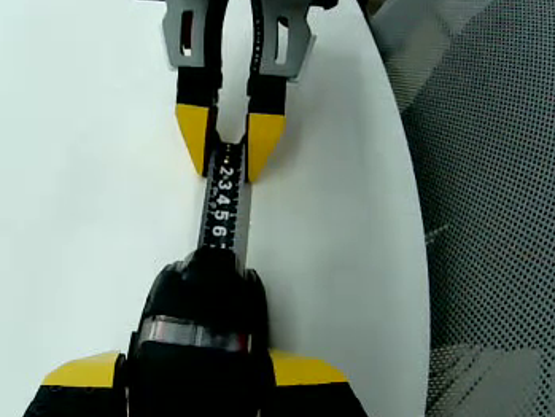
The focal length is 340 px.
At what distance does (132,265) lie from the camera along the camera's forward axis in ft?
0.61

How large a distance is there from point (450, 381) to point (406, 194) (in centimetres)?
13.2

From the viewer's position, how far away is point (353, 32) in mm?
309

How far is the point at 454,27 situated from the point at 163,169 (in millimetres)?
287

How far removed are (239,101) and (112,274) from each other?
0.16m

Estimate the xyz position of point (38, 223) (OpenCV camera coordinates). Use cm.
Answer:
(-16.1, 1.3, 18.9)

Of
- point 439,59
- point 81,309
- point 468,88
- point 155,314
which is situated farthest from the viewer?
point 439,59

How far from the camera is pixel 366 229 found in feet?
0.70

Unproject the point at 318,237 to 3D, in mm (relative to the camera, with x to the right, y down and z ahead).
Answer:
(26, 18, 208)

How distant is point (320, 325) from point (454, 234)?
0.412 ft

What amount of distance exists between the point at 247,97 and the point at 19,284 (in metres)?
0.22

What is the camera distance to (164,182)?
21.4cm

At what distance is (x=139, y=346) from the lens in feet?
0.30

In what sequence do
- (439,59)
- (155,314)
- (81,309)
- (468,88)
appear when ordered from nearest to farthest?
(155,314) → (81,309) → (468,88) → (439,59)

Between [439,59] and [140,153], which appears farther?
[439,59]

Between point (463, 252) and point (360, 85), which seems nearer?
point (463, 252)

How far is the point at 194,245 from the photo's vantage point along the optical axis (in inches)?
7.77

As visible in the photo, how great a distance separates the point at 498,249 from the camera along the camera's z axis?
190 millimetres

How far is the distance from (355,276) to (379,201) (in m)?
0.06

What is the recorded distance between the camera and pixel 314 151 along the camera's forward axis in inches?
9.29

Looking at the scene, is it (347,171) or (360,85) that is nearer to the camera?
(347,171)

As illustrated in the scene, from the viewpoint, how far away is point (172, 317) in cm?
9.6

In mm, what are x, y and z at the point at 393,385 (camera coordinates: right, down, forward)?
(73, 103, 172)
